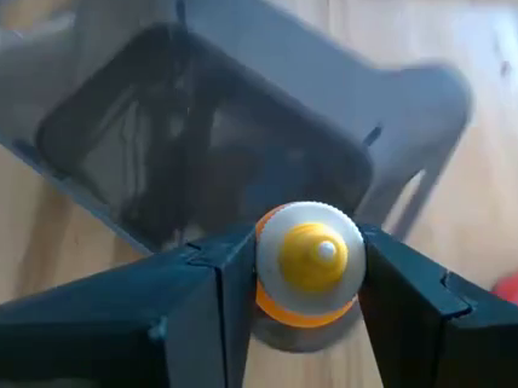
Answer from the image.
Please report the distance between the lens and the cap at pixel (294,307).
86 mm

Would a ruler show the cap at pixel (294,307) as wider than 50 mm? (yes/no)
No

